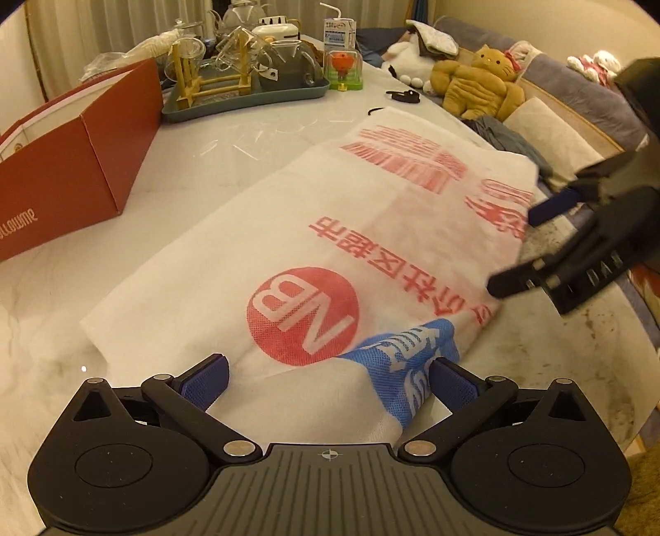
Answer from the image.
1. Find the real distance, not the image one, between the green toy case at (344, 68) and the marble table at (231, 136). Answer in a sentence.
My estimate is 23.5 cm.
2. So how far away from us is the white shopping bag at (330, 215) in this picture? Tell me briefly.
Close to 22.2 cm.
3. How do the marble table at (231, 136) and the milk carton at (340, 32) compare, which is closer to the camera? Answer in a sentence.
The marble table is nearer.
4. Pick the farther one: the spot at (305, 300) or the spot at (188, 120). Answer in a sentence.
That would be the spot at (188, 120).
